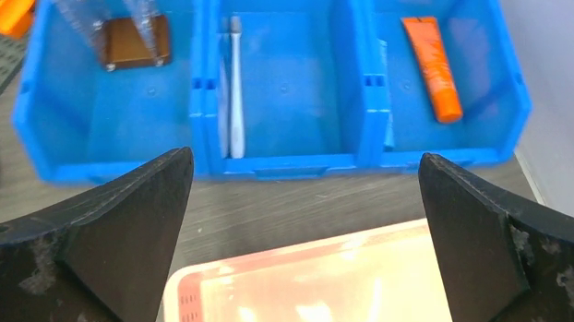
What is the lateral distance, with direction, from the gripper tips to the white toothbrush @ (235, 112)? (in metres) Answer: left by 0.082 metres
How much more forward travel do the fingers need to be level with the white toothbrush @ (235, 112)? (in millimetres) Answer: 208 millimetres
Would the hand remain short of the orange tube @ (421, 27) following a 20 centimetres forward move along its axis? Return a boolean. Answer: true
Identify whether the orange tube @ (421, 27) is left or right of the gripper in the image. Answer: right
